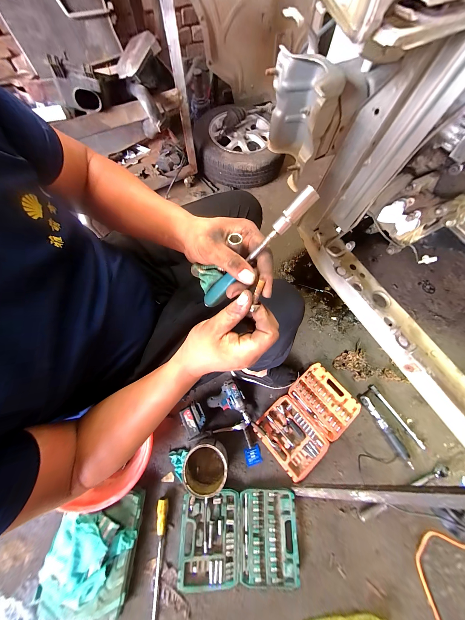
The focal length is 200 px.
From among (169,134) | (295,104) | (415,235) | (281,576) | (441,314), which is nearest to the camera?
(295,104)

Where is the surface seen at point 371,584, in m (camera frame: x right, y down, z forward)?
(0.448, 0.881, 0.654)

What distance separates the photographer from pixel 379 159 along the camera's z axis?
1.207ft

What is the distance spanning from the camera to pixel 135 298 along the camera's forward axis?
0.37m

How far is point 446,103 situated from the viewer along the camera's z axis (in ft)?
0.93

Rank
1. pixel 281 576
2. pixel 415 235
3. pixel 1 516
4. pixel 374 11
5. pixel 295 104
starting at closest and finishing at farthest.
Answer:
pixel 374 11
pixel 1 516
pixel 295 104
pixel 415 235
pixel 281 576

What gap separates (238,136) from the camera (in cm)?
118.8

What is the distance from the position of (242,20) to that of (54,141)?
1708 millimetres

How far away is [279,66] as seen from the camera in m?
0.32

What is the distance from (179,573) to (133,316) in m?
0.88

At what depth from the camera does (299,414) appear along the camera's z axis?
0.82 metres

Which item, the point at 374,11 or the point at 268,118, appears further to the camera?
the point at 268,118

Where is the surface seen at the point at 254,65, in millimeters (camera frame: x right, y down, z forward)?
(149, -1571, 1275)

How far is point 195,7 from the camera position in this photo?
1.06 m

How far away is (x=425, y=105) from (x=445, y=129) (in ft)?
0.26

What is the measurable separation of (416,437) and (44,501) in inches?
44.43

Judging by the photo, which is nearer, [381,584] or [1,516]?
[1,516]

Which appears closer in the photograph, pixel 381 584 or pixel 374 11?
pixel 374 11

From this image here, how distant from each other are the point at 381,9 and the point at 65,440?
1.922 feet

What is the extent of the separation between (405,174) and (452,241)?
257 millimetres

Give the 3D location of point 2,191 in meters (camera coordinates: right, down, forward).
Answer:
(-0.208, -0.108, 0.186)

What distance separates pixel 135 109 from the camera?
810 mm

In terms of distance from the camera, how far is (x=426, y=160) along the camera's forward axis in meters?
0.38
